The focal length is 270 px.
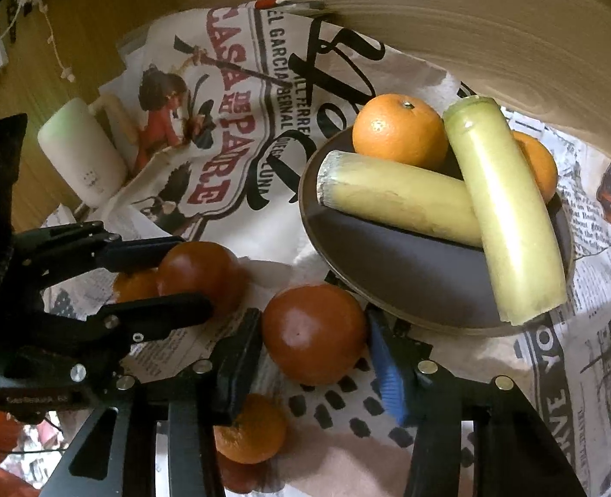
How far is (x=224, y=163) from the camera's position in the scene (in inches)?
9.24

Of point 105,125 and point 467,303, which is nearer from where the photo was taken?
point 467,303

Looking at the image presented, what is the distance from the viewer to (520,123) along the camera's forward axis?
0.606ft

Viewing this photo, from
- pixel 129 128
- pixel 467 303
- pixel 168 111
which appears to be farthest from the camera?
pixel 129 128

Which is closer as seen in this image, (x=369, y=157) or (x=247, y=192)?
(x=369, y=157)

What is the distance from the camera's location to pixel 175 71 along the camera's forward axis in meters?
0.225

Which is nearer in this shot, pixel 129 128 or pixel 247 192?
pixel 247 192

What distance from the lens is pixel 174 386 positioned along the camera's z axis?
0.208 feet

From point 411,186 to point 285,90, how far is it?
155 mm

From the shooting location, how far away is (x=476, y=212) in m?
0.113

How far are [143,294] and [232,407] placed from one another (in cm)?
10.8

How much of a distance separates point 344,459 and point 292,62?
0.896 feet

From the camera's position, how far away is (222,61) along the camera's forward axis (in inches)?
8.07

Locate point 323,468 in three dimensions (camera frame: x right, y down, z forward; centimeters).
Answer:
(0.8, 10.0, 9.1)

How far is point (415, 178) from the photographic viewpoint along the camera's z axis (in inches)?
5.07

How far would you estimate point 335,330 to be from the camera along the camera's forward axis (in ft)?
0.317

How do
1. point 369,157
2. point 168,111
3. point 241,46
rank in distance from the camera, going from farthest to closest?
point 168,111, point 241,46, point 369,157

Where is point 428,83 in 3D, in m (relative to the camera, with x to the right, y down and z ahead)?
(0.113, -0.154, 0.195)

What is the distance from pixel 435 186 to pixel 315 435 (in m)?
0.136

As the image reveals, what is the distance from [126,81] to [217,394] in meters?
0.408

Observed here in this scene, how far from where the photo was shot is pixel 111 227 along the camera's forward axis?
0.206 metres

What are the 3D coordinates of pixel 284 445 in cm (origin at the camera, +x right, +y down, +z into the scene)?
(-1.1, 9.2, 10.0)

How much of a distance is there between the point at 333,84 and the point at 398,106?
0.094 m
